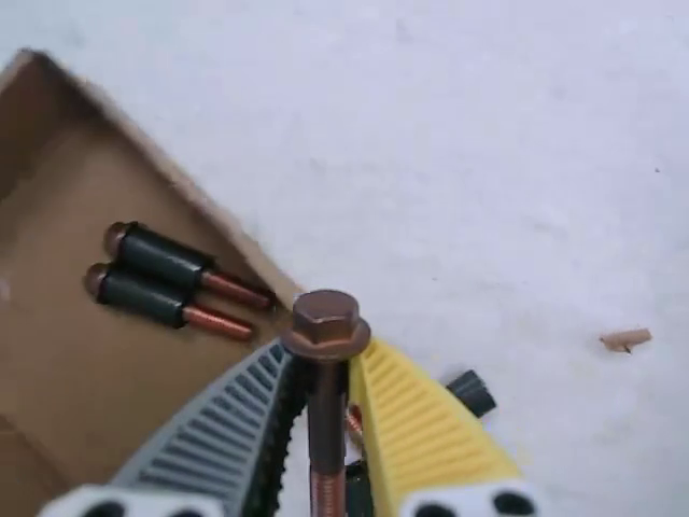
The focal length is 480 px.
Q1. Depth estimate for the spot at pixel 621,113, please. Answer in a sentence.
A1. I'd estimate 8.0 inches.

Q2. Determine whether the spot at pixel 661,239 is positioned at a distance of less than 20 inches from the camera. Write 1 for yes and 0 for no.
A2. 1

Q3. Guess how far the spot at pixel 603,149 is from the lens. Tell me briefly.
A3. Maybe 8.0 inches.

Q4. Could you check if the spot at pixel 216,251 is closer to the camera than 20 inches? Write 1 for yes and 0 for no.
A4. 1

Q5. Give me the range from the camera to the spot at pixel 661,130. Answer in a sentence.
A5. The camera is 7.9 inches from the spot at pixel 661,130.

